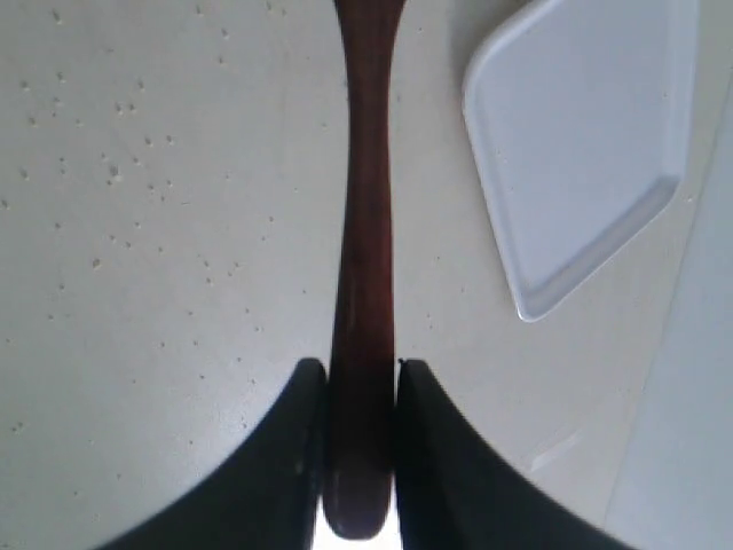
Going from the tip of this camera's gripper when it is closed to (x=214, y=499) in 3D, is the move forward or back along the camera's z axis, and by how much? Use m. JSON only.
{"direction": "back", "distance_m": 0.051}

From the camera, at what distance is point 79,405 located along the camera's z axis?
10.91 inches

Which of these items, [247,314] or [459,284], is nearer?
[247,314]

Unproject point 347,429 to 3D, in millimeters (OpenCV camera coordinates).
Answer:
(-3, 33, 105)

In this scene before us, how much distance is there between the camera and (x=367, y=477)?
105 millimetres

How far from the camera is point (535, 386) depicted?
565 mm

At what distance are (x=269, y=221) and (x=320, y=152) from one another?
0.141 feet

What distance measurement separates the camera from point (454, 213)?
1.190ft

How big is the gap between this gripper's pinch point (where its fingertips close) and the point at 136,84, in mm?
163

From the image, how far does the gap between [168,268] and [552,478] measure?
642mm

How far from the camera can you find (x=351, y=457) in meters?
0.10

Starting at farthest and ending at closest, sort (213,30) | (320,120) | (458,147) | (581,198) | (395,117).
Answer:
(581,198), (458,147), (395,117), (320,120), (213,30)

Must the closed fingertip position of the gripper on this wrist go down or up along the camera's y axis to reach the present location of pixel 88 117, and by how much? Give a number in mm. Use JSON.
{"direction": "up", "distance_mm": 83}

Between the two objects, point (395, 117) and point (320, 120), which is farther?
point (395, 117)

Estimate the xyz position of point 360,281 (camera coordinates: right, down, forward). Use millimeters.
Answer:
(-1, 6, 108)

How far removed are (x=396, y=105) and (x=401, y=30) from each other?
37 millimetres

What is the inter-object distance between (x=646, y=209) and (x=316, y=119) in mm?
350

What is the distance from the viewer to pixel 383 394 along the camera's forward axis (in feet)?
0.35

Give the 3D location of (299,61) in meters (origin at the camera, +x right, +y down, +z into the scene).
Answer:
(-0.029, -0.085, 0.252)

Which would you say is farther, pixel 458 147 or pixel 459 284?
pixel 459 284

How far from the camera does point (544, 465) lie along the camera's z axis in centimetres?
69.3

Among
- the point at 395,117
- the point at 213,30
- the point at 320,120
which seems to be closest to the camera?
the point at 213,30

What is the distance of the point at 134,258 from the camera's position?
0.835 feet

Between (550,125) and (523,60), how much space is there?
0.06 metres

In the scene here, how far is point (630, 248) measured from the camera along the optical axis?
528mm

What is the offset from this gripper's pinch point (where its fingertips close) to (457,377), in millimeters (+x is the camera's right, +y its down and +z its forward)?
(78, 73, 349)

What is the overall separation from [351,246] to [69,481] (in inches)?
10.59
